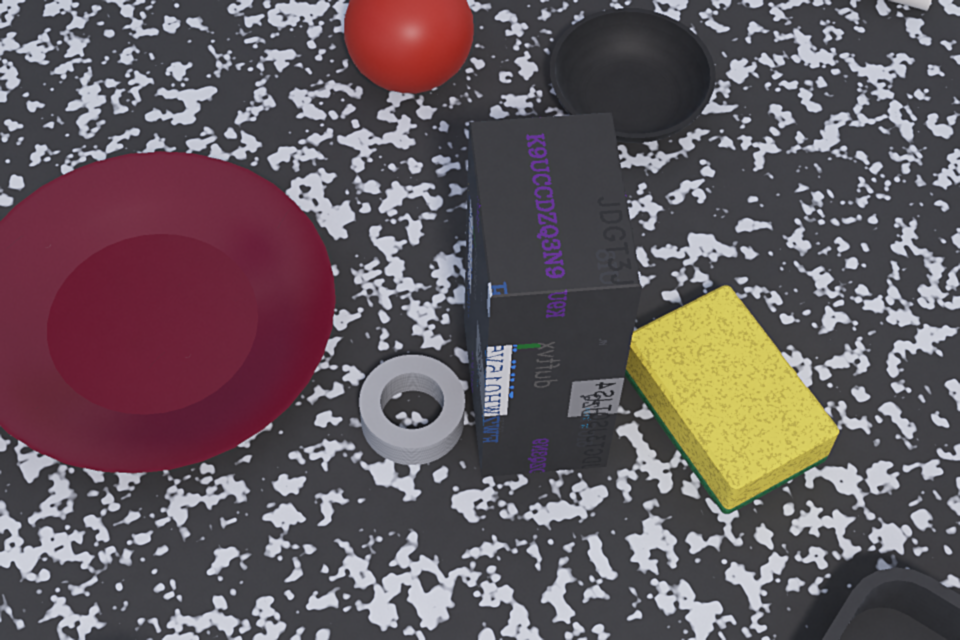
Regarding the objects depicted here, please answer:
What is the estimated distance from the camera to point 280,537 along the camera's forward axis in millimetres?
803

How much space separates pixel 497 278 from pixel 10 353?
11.65 inches

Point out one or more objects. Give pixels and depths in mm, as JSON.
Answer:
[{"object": "sponge", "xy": [728, 399], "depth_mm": 809}, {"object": "box", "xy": [547, 291], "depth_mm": 674}]

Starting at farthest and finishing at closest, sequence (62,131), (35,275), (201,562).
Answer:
(62,131) → (35,275) → (201,562)

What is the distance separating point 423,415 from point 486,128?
183 millimetres

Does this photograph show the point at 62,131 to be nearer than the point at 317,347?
No

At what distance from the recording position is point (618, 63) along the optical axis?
0.952m

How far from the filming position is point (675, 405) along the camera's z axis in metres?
0.808

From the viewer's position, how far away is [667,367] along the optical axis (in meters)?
0.817

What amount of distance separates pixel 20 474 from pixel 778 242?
41.5 cm

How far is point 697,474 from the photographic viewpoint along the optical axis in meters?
0.820

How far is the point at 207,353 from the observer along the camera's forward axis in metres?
0.849

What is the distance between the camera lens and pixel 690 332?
2.716 feet

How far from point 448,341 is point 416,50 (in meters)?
0.162

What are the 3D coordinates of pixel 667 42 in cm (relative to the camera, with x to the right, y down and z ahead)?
(10.8, -15.9, 94.7)

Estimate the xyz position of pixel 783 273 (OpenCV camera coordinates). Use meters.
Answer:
(0.163, -0.025, 0.886)

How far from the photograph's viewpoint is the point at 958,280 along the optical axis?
88.6 centimetres

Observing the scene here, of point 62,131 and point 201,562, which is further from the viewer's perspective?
point 62,131
